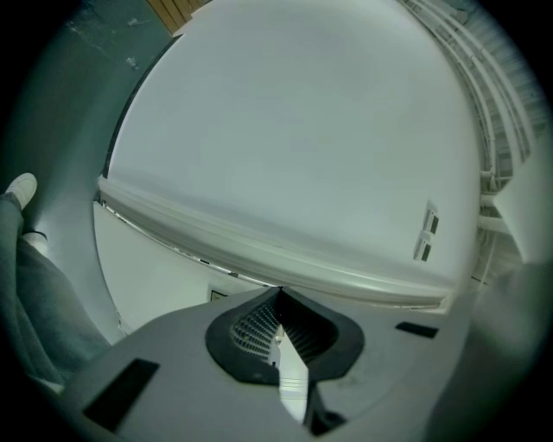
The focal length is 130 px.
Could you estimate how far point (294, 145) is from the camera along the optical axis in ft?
0.972

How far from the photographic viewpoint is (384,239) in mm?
324

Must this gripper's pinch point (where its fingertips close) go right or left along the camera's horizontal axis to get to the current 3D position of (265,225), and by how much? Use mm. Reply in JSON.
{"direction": "left", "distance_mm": 36}

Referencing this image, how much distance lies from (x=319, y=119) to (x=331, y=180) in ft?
0.563

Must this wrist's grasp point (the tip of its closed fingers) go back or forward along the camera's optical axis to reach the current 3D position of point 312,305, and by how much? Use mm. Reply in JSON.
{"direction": "back", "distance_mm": 37}

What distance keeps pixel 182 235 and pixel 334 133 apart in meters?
0.500

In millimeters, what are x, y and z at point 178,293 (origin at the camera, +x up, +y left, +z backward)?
(-217, 302, -315)

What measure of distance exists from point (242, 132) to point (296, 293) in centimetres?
37.0

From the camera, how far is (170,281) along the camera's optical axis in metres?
0.312

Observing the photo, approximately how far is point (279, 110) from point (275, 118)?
0.028 m

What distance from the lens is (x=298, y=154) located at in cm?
29.9

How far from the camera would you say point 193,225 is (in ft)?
1.043

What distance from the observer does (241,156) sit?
304 millimetres

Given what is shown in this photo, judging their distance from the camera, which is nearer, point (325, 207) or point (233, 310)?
point (233, 310)

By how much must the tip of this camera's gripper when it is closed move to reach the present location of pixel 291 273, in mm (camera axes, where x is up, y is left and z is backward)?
(-79, -31, -218)

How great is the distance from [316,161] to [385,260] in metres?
0.369

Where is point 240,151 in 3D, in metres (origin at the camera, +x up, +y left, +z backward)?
(0.183, 0.092, -0.302)

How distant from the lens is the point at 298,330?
3.14 inches

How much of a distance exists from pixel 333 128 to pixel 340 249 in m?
0.330

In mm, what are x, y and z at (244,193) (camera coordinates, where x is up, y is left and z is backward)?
(73, 80, -317)

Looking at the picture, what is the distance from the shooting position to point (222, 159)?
0.305 metres

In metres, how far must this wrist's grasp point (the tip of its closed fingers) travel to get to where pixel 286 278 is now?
0.240

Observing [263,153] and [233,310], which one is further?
[263,153]

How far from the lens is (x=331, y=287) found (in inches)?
12.99
